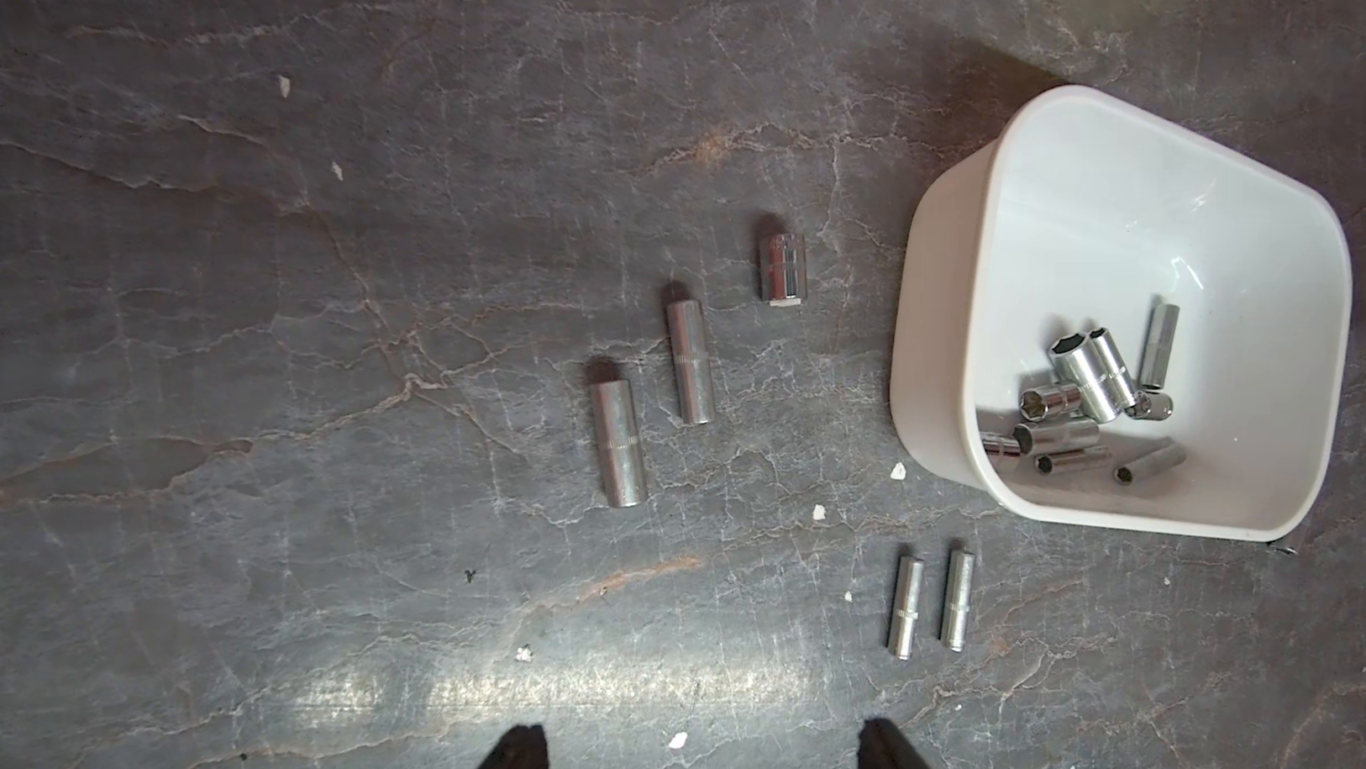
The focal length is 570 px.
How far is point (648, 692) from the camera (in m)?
0.248
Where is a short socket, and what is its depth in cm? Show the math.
Position in the image: (1044, 402)
Endpoints: (1020, 407), (1081, 396)
Span in the image = √((1081 - 1020)² + (407 - 396)²) = 62 px
Real span ≈ 3.2 cm
Distance from the camera = focal length × real span / span in the image = 570 × 3.2 / 62 = 29.4 cm
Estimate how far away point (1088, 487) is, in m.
0.316
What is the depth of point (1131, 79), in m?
0.322
